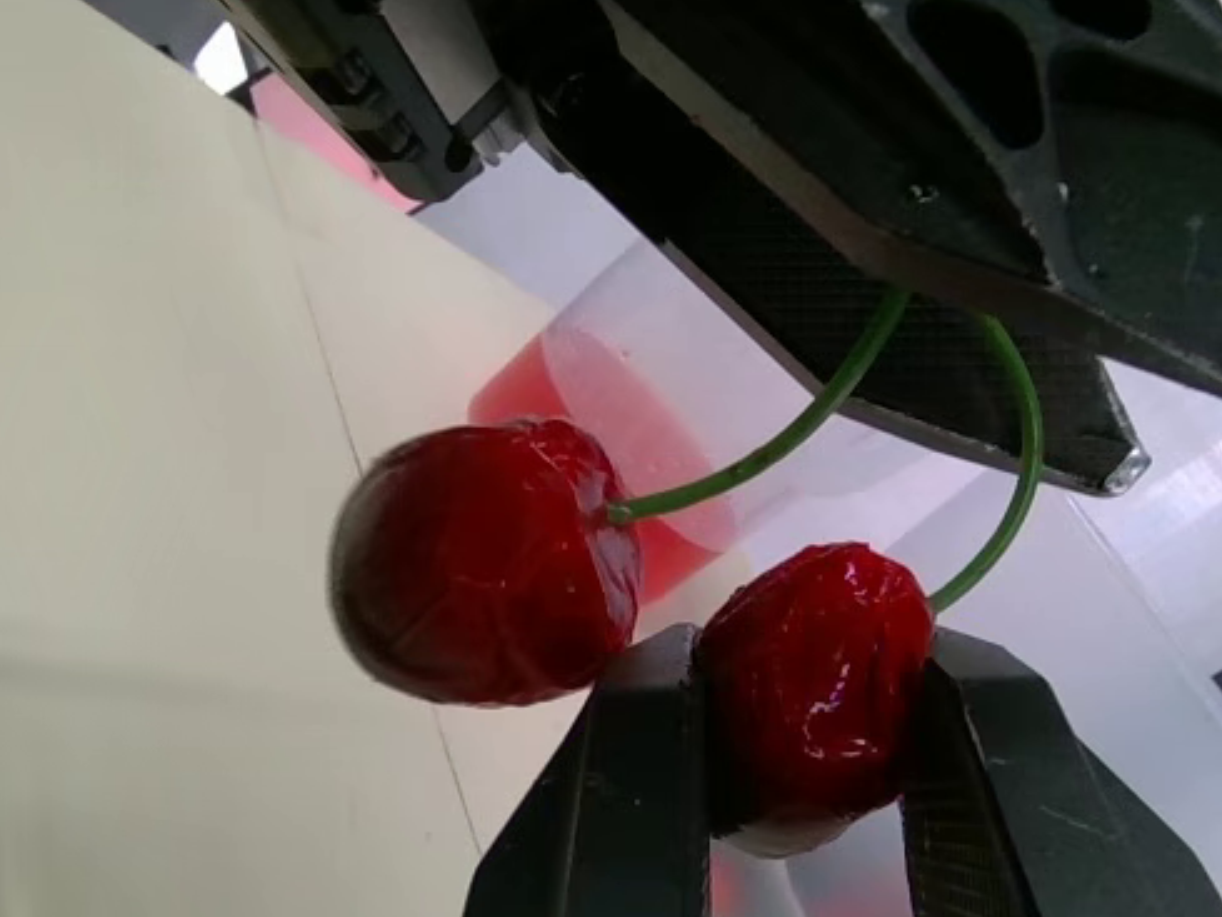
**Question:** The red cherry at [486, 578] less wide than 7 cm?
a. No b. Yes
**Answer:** b

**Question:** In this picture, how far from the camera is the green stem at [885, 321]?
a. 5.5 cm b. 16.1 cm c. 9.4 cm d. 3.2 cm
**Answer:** c

